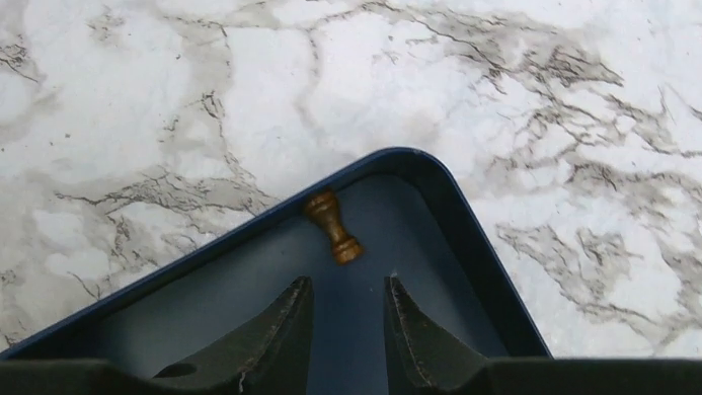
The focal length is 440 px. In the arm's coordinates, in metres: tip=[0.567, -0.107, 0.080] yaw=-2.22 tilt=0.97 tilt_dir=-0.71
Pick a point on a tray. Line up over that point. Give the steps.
Tray: at (180, 307)
Spot straight below the gripper: (339, 282)
Gap right in the image: about -0.071 m
Gap up in the image: about -0.011 m
Image right, in the arm's axes = (cos(yaw), sin(yaw)) = (cos(-2.22), sin(-2.22)) = (-0.605, -0.797)
Image up, in the arm's axes = (-sin(yaw), cos(yaw)) = (0.797, -0.605)
Move = gap right * image right + gap up * image up = -0.071 * (-0.605, -0.797) + (-0.011) * (0.797, -0.605) = (0.034, 0.063) m
Target = tip + move = (0.567, -0.107) + (0.034, 0.063) = (0.601, -0.044) m
Distance to move = sqrt(0.034^2 + 0.063^2) = 0.072 m
Lined up to begin with (within 0.02 m)? 0.072 >= 0.02, so no
